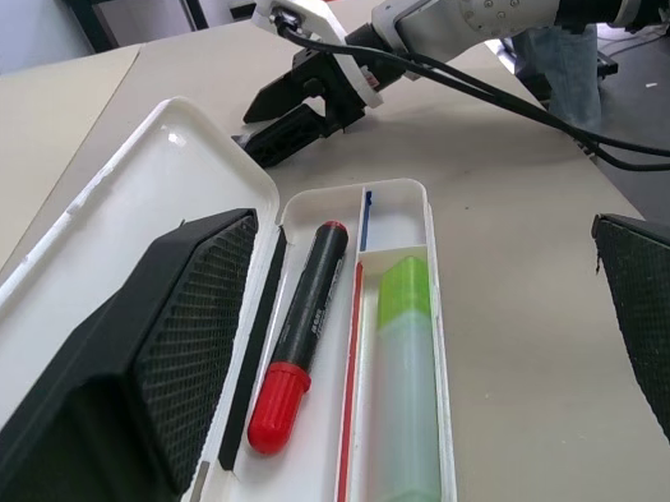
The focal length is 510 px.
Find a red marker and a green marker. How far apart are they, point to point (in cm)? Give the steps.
Red marker: at (286, 381), depth ≈ 20.8 cm
Green marker: at (406, 473), depth ≈ 16.5 cm
Difference across the image ≈ 5.1 cm
Depth difference = 20.8 − 16.5 = 4.3 cm
Total distance = √(difference across the image² + depth difference²) = √(5.1² + 4.3²) = 6.7 cm
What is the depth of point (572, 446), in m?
0.182
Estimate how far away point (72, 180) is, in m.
0.407
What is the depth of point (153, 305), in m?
0.064
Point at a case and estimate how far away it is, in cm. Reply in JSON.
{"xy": [179, 170], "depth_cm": 25.7}
